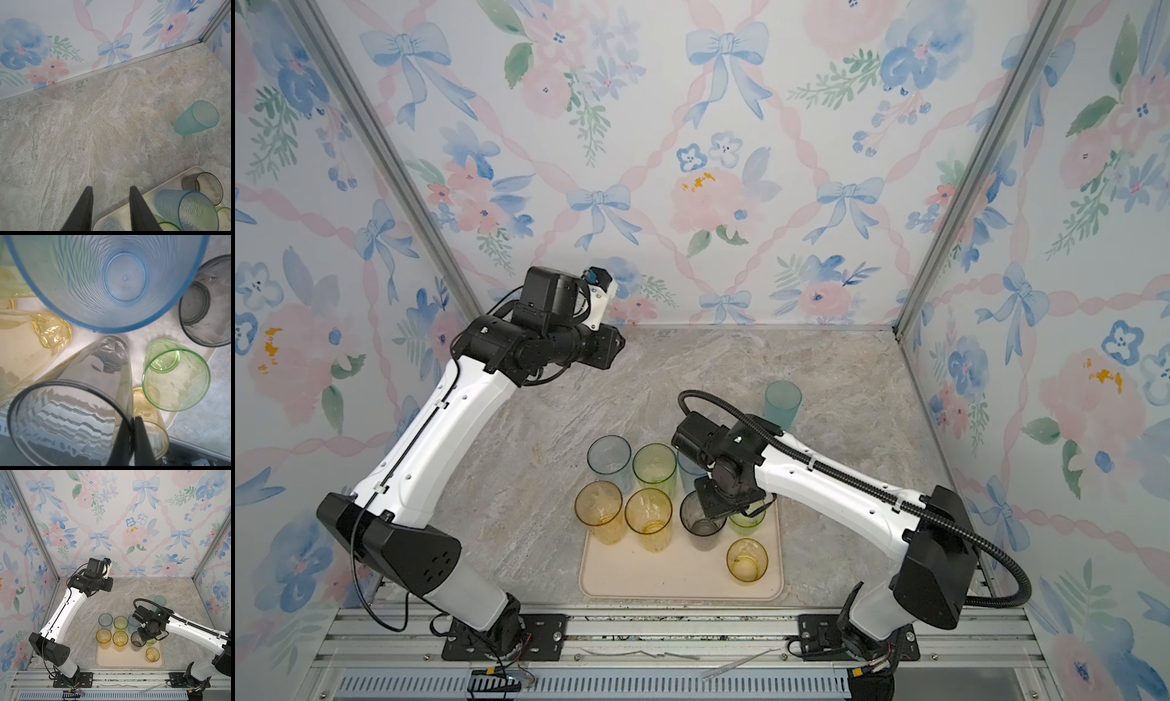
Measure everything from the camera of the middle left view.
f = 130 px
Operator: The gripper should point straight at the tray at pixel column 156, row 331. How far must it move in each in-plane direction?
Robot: Right by 0.035 m, up by 0.021 m.
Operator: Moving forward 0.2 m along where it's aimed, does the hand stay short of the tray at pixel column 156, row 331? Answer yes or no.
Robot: No.
